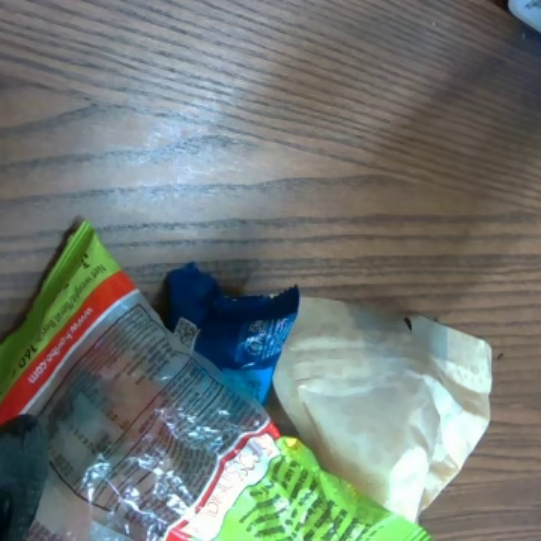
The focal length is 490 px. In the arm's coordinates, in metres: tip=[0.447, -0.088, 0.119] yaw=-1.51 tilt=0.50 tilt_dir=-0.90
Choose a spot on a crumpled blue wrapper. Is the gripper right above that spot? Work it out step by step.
Crumpled blue wrapper: pixel (235, 325)
Where the gripper would land: (184, 316)
Offset right in the picture ≈ 0.016 m
Offset up in the picture ≈ -0.002 m
Picture right, in the arm's axes = (cos(yaw), sin(yaw)) = (cos(-1.51), sin(-1.51)) = (0.061, -0.998)
Picture up, in the arm's axes = (-sin(yaw), cos(yaw)) = (0.998, 0.061)
Move = offset right × picture right + offset up × picture up = 0.016 × (0.061, -0.998) + (-0.002) × (0.998, 0.061) = (-0.001, -0.016) m
New position = tip + move = (0.447, -0.088) + (-0.001, -0.016) = (0.446, -0.104) m
Distance to move = √((-0.001)² + (-0.016)²) = 0.016 m
Lined up (within 0.02 m)? 0.016 < 0.02, so yes
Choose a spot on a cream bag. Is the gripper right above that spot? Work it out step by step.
Cream bag: pixel (377, 398)
Where the gripper would land: (184, 316)
Offset right in the picture ≈ 0.075 m
Offset up in the picture ≈ -0.039 m
Picture right, in the arm's axes = (cos(yaw), sin(yaw)) = (cos(-1.51), sin(-1.51)) = (0.061, -0.998)
Picture up, in the arm's axes = (-sin(yaw), cos(yaw)) = (0.998, 0.061)
Move = offset right × picture right + offset up × picture up = 0.075 × (0.061, -0.998) + (-0.039) × (0.998, 0.061) = (-0.034, -0.077) m
New position = tip + move = (0.447, -0.088) + (-0.034, -0.077) = (0.413, -0.165) m
Distance to move = √((-0.034)² + (-0.077)²) = 0.084 m
Lined up (within 0.02 m)? 0.084 ≥ 0.02, so no
